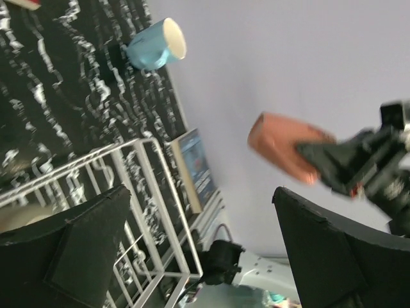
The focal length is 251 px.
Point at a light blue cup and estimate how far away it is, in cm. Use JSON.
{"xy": [153, 43], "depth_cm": 49.7}
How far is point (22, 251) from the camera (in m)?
0.06
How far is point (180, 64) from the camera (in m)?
0.74
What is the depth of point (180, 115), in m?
0.71
